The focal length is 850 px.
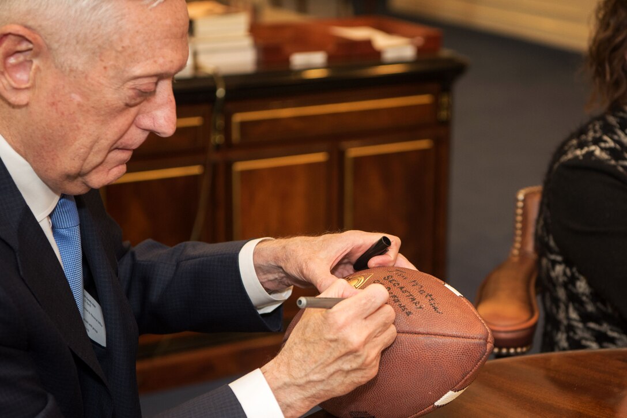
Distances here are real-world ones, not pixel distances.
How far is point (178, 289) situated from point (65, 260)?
0.31 m

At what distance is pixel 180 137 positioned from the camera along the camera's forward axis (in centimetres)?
301

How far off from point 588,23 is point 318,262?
1.37 meters

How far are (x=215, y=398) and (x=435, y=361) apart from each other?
0.33m

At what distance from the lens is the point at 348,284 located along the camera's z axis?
1262mm

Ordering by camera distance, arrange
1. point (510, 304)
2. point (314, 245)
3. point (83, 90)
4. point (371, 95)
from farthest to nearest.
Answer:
point (371, 95), point (510, 304), point (314, 245), point (83, 90)

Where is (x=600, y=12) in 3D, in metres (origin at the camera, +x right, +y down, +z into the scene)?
(0.72, -0.49, 2.13)

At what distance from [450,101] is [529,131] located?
2811mm

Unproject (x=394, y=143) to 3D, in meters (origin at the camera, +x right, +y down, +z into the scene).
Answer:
(0.32, -0.26, 3.39)

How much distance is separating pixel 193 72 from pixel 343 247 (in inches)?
69.7

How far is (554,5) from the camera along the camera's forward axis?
8.41 m

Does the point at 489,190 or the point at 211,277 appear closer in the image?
the point at 211,277

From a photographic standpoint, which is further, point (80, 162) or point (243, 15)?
point (243, 15)

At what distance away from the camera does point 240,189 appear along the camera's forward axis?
3180 mm

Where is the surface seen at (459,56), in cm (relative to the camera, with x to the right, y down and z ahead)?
(60, -63, 349)

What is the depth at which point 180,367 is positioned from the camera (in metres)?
3.14

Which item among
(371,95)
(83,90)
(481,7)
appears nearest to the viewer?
(83,90)

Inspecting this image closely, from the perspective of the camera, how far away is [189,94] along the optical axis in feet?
9.75

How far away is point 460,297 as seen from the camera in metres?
1.36

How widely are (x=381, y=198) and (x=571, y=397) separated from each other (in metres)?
2.08

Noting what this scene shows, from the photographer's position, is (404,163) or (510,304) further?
(404,163)

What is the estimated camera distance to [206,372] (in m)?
3.18

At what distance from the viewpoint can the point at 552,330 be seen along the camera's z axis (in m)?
2.13
